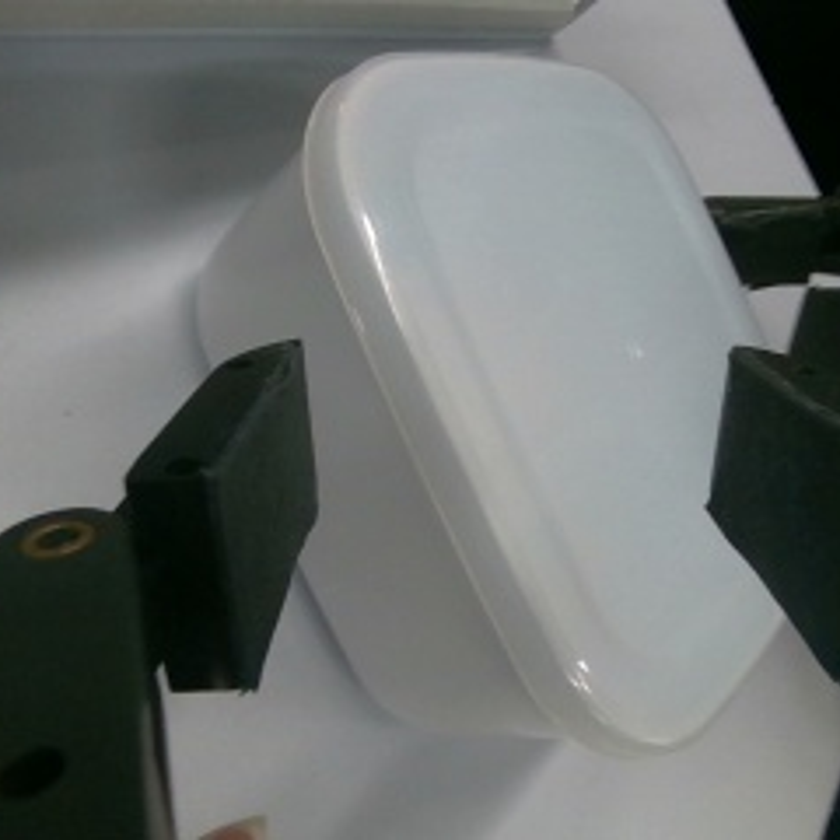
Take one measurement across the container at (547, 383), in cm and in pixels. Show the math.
True size ≈ 12.0 cm
Edges: (360, 64), (662, 746)
Size in pixels = √((662 − 360)² + (746 − 64)²) = 746 px
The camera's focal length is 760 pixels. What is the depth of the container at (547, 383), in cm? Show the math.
Distance from the camera = focal length × true size / size in pixels = 760 × 12.0 / 746 = 12.2 cm
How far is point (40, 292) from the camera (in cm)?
13.8
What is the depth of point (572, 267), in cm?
14.4
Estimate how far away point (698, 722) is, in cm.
12.9
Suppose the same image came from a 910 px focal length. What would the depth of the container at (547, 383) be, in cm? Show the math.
Distance from the camera = focal length × true size / size in pixels = 910 × 12.0 / 746 = 14.6 cm
